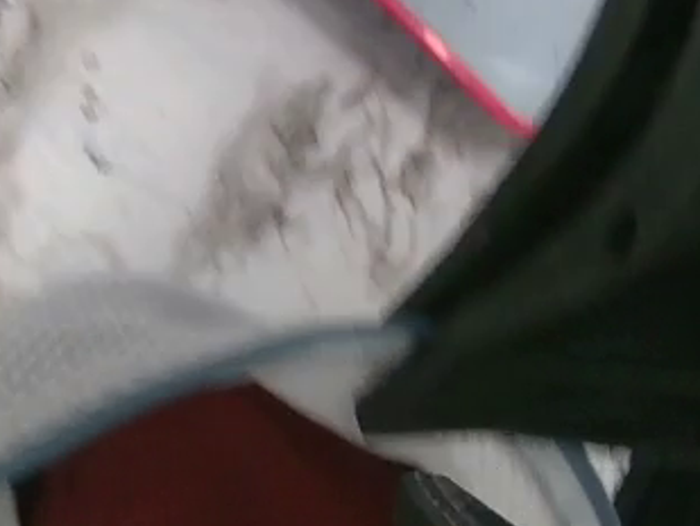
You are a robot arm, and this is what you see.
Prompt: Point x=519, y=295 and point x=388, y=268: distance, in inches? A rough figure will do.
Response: Around 8 inches

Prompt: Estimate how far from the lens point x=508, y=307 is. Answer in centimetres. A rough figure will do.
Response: Around 19 centimetres

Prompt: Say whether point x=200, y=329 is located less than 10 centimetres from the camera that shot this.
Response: Nope

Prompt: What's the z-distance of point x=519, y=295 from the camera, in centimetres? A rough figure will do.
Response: Around 19 centimetres

